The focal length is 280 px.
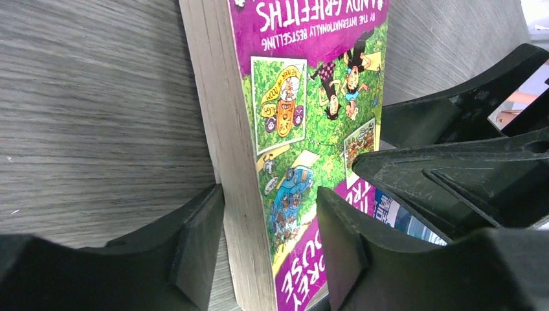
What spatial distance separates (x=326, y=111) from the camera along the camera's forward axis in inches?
6.00

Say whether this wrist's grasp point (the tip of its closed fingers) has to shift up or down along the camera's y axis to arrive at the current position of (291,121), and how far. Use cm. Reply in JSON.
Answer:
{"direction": "up", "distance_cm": 3.5}

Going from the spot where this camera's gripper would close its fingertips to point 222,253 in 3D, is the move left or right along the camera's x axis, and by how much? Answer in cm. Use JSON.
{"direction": "left", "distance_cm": 2.8}

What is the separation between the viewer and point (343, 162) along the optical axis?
0.586 ft

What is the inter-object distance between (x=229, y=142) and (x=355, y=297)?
7.7 cm

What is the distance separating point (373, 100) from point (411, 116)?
4.3 cm

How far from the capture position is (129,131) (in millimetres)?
115

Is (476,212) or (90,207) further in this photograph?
(476,212)

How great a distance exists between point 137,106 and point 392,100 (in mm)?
218

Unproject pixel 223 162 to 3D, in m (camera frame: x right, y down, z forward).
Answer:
(-0.025, 0.003, 0.134)

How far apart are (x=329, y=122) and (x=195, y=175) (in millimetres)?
78

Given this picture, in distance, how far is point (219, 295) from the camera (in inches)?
6.82

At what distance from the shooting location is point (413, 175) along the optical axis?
15.1 cm

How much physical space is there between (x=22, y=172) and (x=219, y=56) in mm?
80

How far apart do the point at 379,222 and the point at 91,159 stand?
0.357ft

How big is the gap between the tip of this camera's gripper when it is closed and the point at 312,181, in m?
0.027

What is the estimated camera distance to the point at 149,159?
12.3 cm

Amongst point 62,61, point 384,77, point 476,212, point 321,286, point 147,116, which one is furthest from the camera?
point 384,77

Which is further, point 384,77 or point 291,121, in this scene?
point 384,77

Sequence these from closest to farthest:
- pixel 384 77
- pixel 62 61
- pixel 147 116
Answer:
1. pixel 62 61
2. pixel 147 116
3. pixel 384 77

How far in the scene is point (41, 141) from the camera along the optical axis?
9.7 centimetres

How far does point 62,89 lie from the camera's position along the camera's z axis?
97mm

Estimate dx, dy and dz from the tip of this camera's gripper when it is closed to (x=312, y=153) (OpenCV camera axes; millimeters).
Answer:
(24, -20, 3)

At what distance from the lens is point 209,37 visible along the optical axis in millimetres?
108

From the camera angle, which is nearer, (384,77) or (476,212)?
(476,212)

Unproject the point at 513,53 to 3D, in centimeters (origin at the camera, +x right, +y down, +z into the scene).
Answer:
(16.4, -7.0, 18.9)

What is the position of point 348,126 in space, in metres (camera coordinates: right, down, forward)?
(0.046, -0.019, 0.172)
